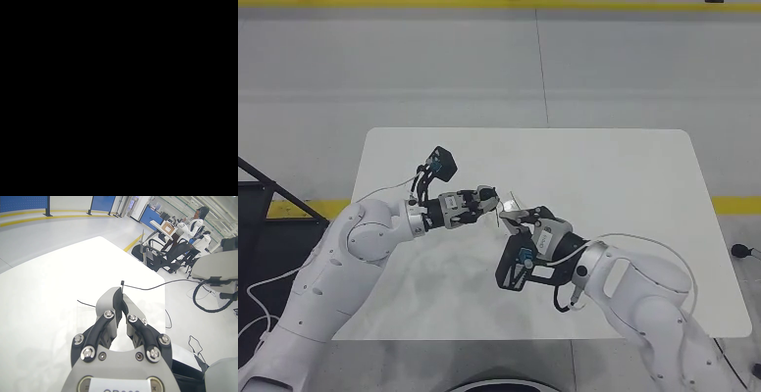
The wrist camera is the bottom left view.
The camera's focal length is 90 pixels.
The picture puts the bench at (55, 270) at a depth of 31 centimetres.
In the comparison between the spot at (102, 358) and the spot at (50, 203), the closer to the camera is the spot at (102, 358).
The z-distance from the camera to the spot at (152, 229) is 471 centimetres.
The distance from the camera to the spot at (192, 247) exceeds that to the spot at (101, 336) by 93 centimetres.
